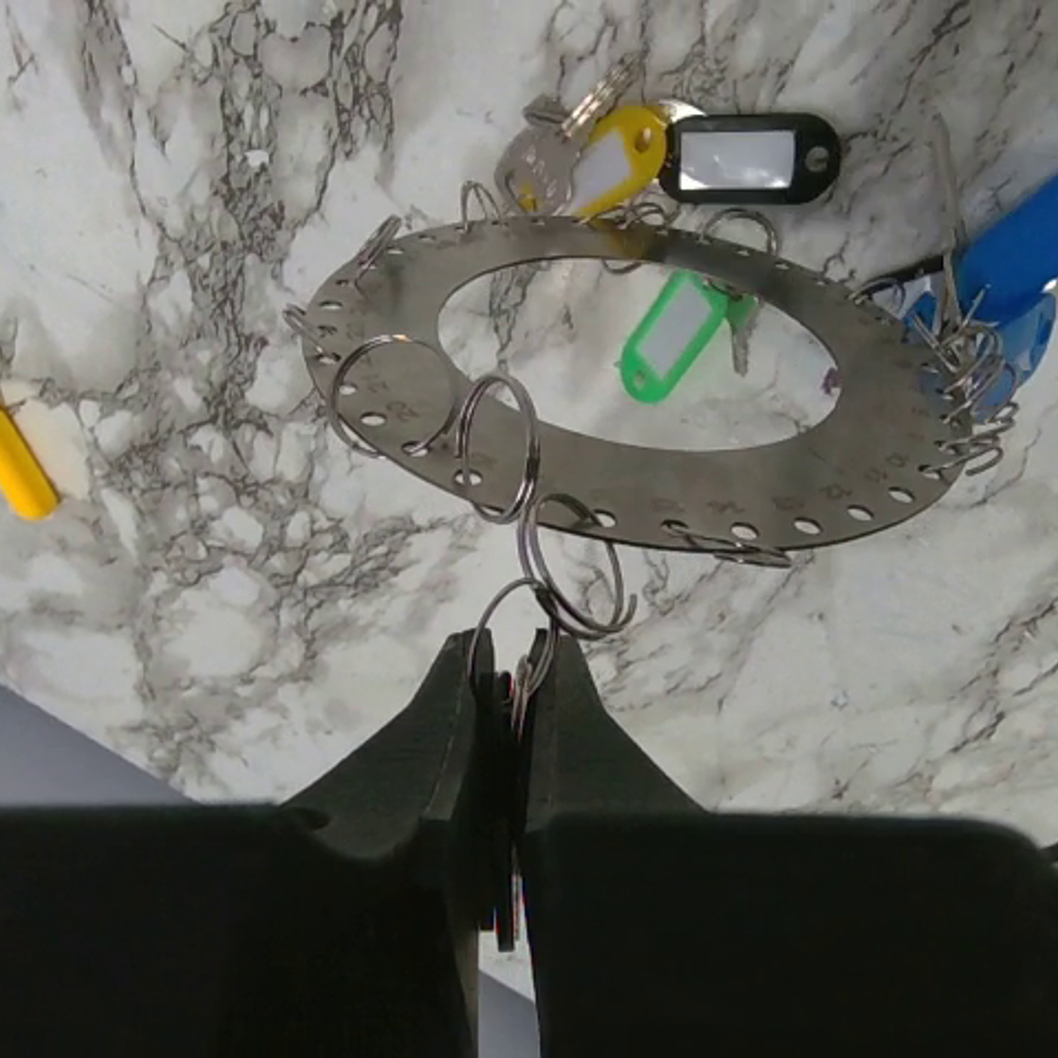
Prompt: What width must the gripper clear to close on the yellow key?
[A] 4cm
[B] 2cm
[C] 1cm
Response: B

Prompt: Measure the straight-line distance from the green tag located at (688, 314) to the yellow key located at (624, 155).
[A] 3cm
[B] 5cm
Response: B

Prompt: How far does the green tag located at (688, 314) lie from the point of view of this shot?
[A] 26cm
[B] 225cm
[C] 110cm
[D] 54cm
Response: A

